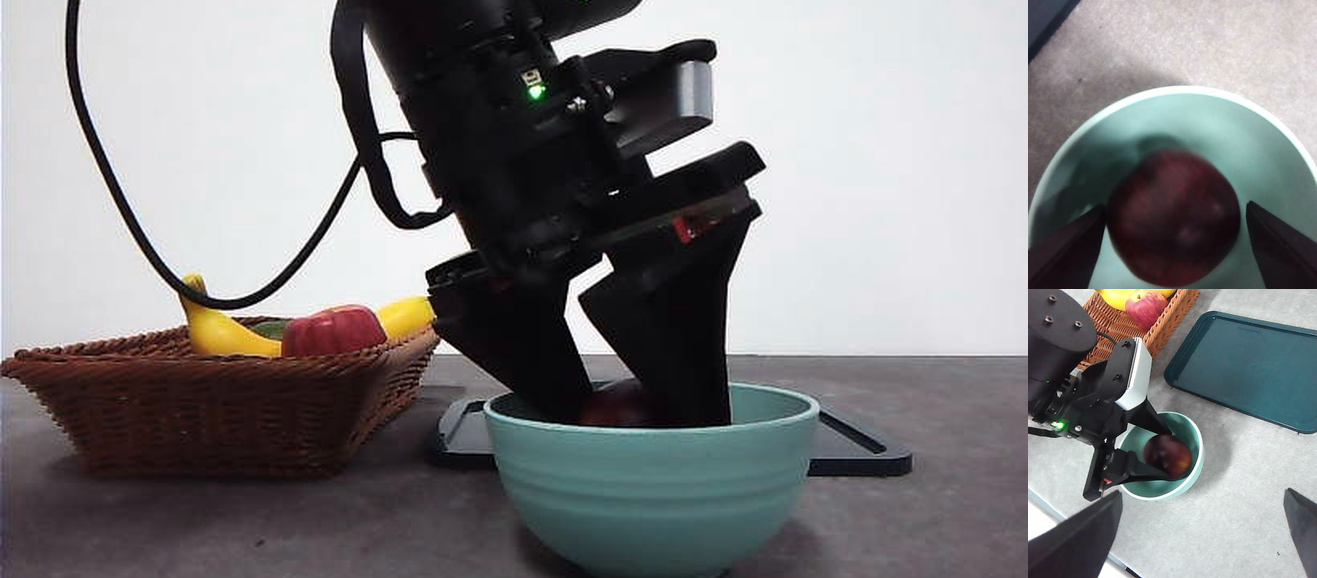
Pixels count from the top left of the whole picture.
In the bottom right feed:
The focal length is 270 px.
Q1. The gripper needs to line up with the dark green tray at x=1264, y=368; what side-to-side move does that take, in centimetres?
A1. Should be 9.2 centimetres to the right.

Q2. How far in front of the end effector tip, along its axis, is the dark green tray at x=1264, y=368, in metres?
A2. Approximately 0.316 metres.

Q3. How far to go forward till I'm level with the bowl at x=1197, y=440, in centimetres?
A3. I'd say 21.0 centimetres.

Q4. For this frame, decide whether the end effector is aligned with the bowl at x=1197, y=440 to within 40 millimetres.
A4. no

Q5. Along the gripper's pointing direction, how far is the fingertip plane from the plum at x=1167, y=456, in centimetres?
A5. Approx. 19.3 centimetres.

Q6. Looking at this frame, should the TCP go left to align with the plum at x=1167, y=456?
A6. yes

